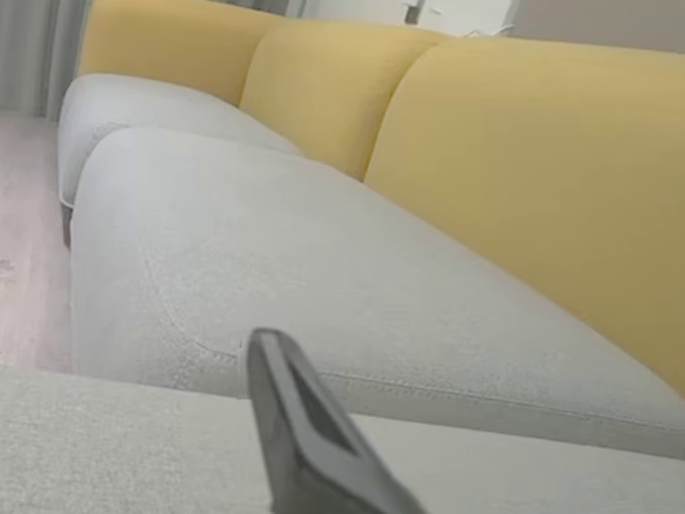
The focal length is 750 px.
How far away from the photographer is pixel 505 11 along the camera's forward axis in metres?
2.007

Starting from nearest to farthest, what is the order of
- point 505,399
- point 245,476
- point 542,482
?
1. point 245,476
2. point 542,482
3. point 505,399

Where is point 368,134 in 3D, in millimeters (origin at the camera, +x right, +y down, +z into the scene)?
(49, -275, 1813)

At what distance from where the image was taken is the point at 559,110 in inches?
48.80

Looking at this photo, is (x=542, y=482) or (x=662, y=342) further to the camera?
(x=662, y=342)

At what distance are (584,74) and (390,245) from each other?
43.6cm

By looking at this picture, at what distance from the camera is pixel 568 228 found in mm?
1144

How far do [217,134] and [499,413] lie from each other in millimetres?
1134

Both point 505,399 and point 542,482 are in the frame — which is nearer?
point 542,482

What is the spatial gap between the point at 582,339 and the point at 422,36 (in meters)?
1.121

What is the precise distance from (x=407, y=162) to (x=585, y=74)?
0.438 metres

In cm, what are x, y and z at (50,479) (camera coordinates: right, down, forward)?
(-12.1, 9.6, 30.1)

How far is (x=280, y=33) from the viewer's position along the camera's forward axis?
2.597m

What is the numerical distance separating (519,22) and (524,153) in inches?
31.85

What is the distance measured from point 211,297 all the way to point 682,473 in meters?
0.366

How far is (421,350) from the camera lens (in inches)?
28.21

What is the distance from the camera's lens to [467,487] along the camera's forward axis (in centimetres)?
42.7

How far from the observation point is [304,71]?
2.247m

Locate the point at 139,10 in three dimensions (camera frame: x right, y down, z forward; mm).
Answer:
(-708, -894, 2660)

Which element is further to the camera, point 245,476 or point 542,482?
point 542,482

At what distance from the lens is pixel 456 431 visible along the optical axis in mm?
510

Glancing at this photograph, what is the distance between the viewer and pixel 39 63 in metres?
3.368

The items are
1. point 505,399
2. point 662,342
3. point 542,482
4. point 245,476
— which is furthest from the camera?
point 662,342
